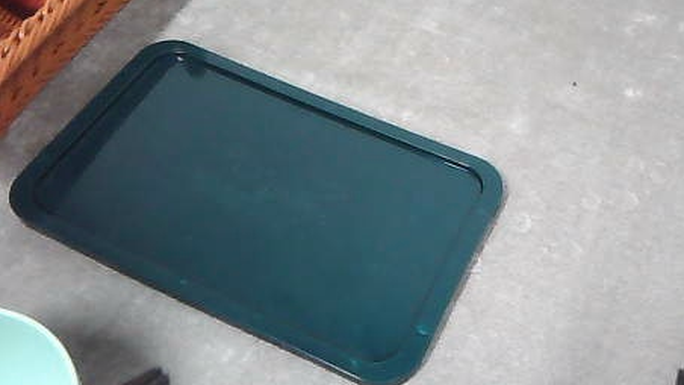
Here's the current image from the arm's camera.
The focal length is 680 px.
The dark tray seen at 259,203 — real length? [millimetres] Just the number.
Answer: 273
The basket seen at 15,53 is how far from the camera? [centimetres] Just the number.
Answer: 39.7
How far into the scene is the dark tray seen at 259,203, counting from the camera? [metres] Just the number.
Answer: 0.417
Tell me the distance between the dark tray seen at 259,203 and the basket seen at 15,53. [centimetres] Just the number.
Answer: 16.2
